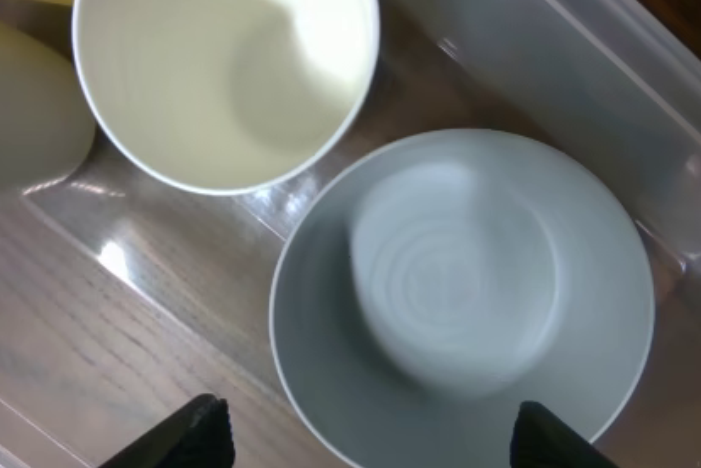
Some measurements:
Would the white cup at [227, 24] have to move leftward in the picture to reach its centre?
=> no
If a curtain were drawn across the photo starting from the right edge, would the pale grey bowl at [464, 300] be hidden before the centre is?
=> yes
